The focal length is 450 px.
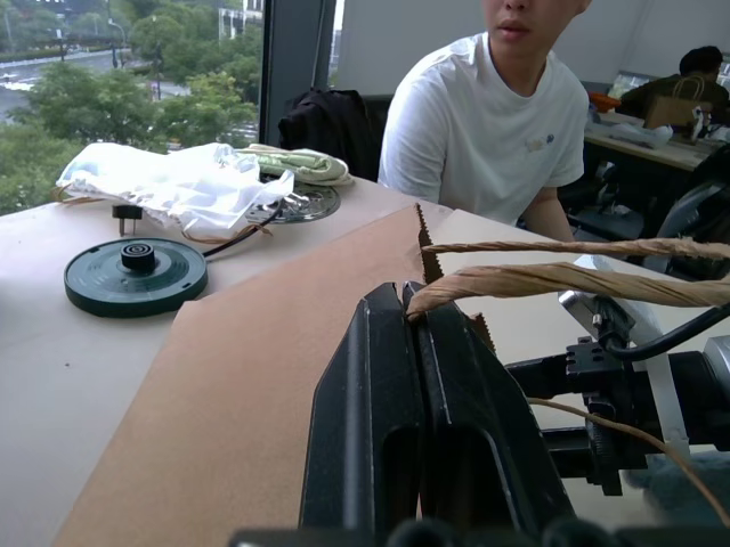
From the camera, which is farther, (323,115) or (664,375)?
(323,115)

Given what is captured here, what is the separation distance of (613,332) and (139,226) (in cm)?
49.6

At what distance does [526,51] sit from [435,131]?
0.207 m

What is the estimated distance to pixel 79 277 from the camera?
403 millimetres

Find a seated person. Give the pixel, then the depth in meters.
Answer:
(491, 127), 0.843 meters

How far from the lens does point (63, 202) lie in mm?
557

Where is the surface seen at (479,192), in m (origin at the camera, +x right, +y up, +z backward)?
(0.227, 0.167, -0.874)

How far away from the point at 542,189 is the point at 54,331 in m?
0.874

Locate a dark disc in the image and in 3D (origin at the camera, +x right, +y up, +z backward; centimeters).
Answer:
[135, 275], at (-21.1, 0.2, -41.5)

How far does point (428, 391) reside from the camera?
0.064 m

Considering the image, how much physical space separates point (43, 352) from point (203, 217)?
8.60 inches

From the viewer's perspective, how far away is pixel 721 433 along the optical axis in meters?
0.201

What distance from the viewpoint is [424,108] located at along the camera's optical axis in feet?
2.719

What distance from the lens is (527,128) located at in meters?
0.858

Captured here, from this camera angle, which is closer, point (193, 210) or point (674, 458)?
point (674, 458)

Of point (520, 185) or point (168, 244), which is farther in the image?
point (520, 185)

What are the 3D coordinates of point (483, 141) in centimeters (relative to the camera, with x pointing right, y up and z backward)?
(22.7, 25.7, -84.8)

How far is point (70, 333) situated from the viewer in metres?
0.360

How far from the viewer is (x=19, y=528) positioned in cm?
21.8
